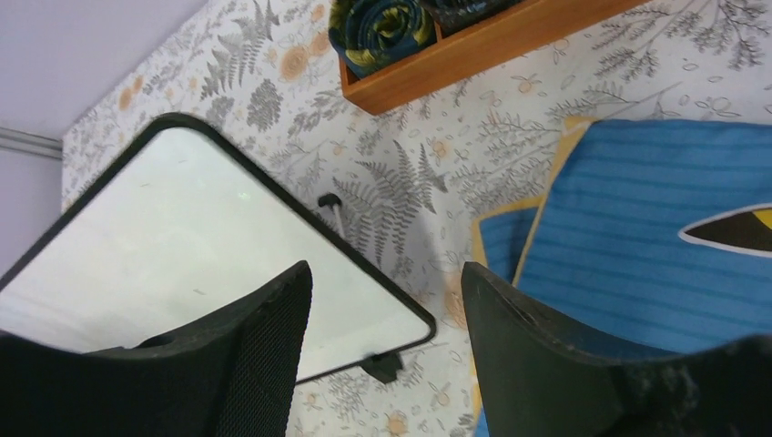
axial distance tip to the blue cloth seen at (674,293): 0.9 in
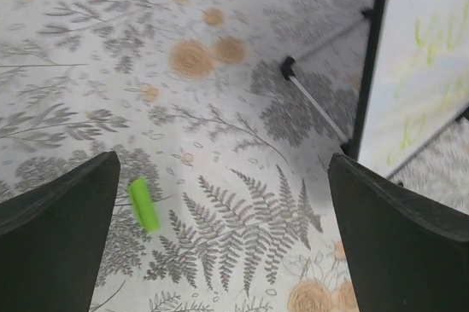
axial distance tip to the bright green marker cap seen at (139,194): 2.1 in
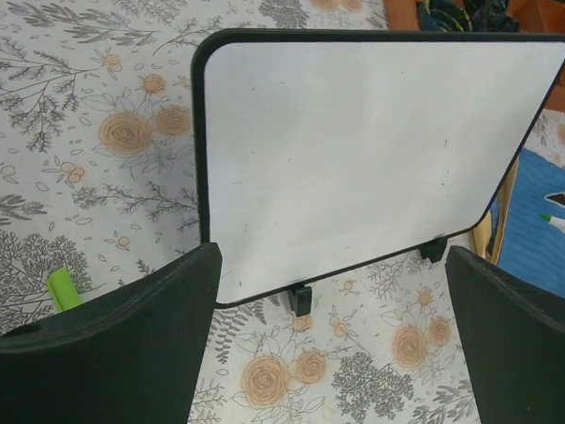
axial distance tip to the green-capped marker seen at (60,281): 2.2 in
